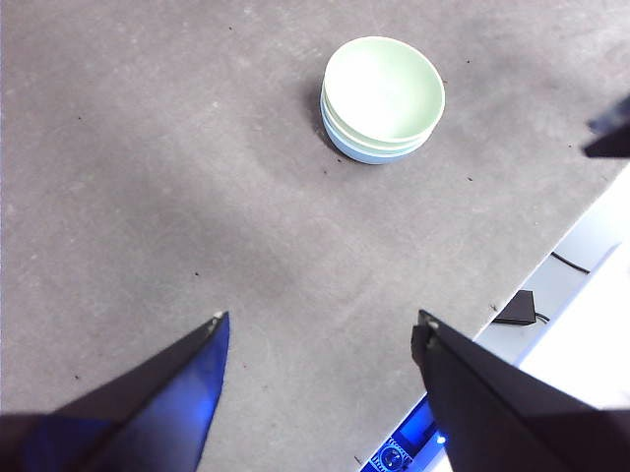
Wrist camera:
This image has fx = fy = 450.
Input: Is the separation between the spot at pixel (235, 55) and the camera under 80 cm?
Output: Yep.
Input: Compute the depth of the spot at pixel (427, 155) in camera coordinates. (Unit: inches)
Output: About 22.7 in.
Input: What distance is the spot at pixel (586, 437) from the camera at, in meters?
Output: About 0.061 m.
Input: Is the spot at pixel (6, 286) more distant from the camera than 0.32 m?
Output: Yep.
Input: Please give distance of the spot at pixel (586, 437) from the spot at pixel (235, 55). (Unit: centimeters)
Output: About 62.1 cm.
